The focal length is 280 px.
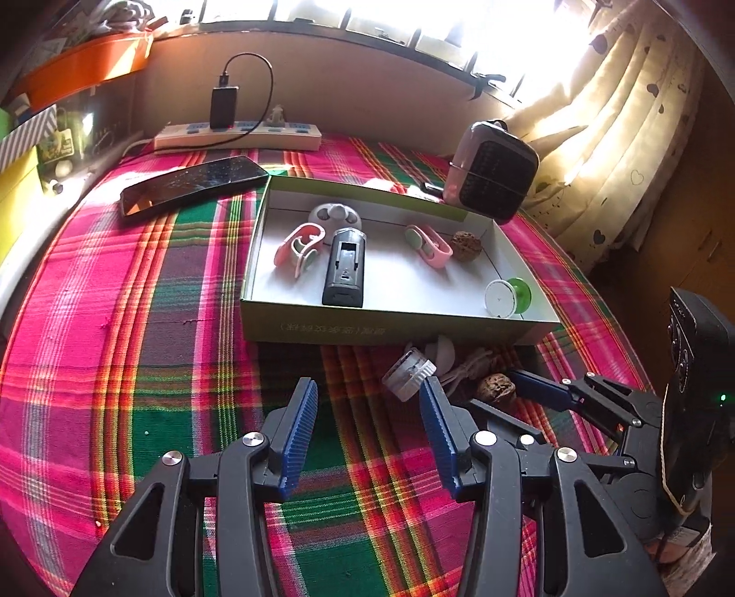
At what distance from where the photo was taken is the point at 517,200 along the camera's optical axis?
1.069ft

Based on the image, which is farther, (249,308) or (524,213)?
(524,213)

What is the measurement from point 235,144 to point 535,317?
42.3cm

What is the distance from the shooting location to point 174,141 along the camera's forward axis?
10.61 inches

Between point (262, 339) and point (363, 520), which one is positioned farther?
point (262, 339)

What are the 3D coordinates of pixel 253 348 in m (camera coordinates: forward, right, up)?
(0.152, -0.065, -0.021)

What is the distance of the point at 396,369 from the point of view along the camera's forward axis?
5.69 inches

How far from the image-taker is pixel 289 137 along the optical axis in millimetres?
335

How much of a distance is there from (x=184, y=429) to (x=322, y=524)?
81 mm

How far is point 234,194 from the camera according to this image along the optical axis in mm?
241

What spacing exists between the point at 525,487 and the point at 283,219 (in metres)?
0.245

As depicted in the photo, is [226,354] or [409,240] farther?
[409,240]

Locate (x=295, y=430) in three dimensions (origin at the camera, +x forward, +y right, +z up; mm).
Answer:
(83, -23, -38)

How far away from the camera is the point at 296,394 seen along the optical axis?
0.338ft

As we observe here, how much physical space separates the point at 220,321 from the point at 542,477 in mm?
174

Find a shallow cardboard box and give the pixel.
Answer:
[391,321]

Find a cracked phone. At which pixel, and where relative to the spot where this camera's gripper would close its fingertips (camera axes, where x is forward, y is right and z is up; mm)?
(193,183), offset (90, -172, 162)

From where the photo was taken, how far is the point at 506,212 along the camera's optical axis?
1.115 ft

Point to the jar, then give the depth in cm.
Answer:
[407,374], 14.2 cm

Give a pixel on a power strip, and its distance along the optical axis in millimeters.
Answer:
(234,132), 303 millimeters

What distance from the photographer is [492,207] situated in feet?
1.099

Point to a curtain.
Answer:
(620,115)
